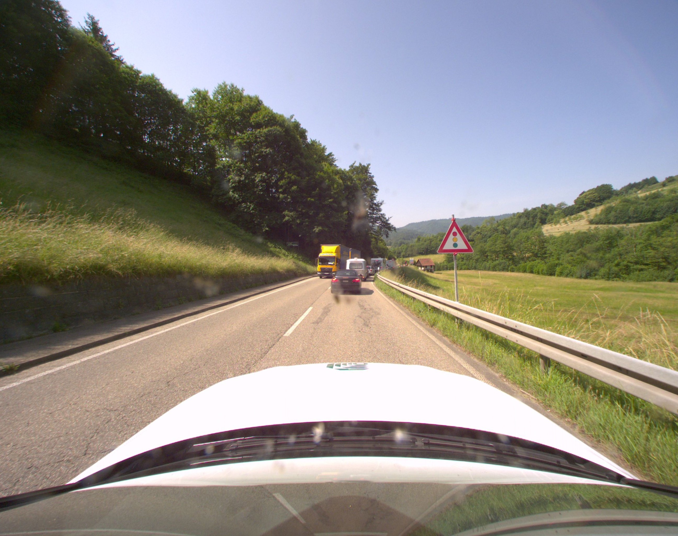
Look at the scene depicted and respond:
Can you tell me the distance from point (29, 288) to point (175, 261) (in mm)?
4772

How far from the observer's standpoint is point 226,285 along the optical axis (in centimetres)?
1415

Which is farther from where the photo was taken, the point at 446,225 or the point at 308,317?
the point at 308,317

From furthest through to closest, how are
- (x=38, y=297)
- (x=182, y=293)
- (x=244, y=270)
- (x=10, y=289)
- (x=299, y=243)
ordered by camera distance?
(x=299, y=243) > (x=244, y=270) > (x=182, y=293) > (x=38, y=297) > (x=10, y=289)

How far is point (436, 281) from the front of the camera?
63402 millimetres

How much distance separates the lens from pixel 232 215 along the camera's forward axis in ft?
137

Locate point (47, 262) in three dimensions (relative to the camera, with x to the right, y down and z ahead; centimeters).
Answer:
(-680, -9, 583)

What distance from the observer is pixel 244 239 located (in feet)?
117

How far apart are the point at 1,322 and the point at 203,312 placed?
422cm

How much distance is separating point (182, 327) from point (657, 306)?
5693cm

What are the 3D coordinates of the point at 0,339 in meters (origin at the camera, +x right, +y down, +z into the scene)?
(-6.59, 1.38, 4.87)

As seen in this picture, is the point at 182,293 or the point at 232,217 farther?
the point at 232,217

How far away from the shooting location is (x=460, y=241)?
224 inches

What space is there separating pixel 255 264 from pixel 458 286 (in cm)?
5515

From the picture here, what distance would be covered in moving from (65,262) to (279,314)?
5387 mm

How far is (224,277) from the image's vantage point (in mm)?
13963

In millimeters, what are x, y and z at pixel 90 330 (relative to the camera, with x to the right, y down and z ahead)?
(-5954, 1489, 5959)

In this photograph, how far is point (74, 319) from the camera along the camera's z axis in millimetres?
6219

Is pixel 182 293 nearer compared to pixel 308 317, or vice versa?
pixel 308 317

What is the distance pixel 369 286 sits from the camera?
18.6 m

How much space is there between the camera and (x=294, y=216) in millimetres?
40883

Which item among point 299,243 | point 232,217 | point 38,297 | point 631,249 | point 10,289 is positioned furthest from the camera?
point 631,249

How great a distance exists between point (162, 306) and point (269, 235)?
39320 millimetres
